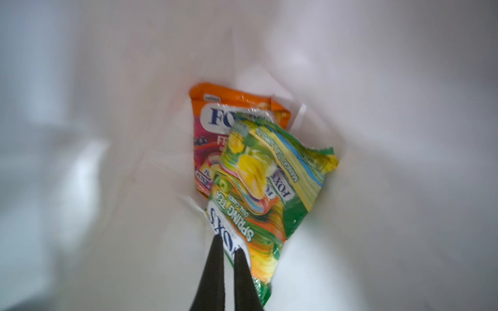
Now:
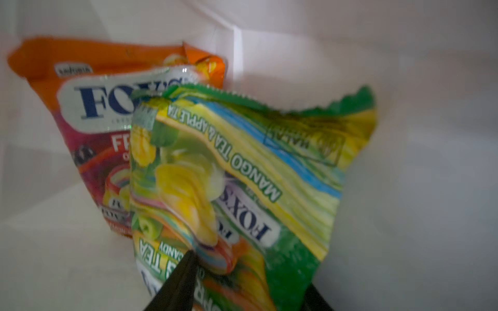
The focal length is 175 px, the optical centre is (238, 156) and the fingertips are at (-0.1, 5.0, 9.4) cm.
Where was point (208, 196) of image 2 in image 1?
[265, 174]
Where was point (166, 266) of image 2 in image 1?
[229, 207]
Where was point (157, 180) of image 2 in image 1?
[238, 161]
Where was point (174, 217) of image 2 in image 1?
[240, 183]
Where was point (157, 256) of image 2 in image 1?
[225, 200]
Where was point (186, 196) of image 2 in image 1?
[251, 173]
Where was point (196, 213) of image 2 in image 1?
[255, 182]
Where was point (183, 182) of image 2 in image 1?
[252, 166]
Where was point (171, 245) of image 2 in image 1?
[234, 197]
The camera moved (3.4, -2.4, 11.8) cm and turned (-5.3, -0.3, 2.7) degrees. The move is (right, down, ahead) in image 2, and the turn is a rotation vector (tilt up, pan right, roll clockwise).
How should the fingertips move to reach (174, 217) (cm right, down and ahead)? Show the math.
Same point in image 1: (240, 183)
Lens distortion: small
With the camera's turn undone = (240, 183) rotated by (5.3, 0.3, -2.7) degrees = (242, 166)
Shift in x = 242 - 174 = 68 px
Pixels from centre = 242 - 238 = 4 px
Depth = (focal length * move right - pixels from centre * move ahead) / shift = (175 * 3.4 - 4 * 11.8) / 68 = (595 - 47.2) / 68 = 547.8 / 68 = 8.1 cm
Right of the camera ~ -3.0 cm
Down from the camera ~ 2.6 cm
From the fingertips = (right, down, depth) - fingertips = (-3.0, 2.6, 8.1) - (-0.1, 5.0, 9.4) = (-2.9, -2.4, -1.3) cm
Between the fingers? no
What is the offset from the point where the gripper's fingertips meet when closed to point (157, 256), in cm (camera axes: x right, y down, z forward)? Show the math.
Same point in image 1: (225, 200)
Lens distortion: small
With the camera's turn undone = (225, 200) rotated by (5.3, 0.3, -2.7) degrees = (228, 184)
Shift in y = 184 - 256 = -72 px
Pixels from centre = 184 - 156 = 28 px
Depth = (focal length * move down - pixels from centre * move ahead) / shift = (175 * (-2.4) - 28 * 11.8) / (-72) = (-420 - 330.4) / (-72) = -750.4 / (-72) = 10.4 cm
Right of the camera ~ -4.8 cm
Down from the camera ~ 5.6 cm
From the fingertips = (right, down, depth) - fingertips = (-4.8, 5.6, 10.4) - (-0.1, 5.0, 9.4) = (-4.7, 0.6, 1.0) cm
Between the fingers? maybe
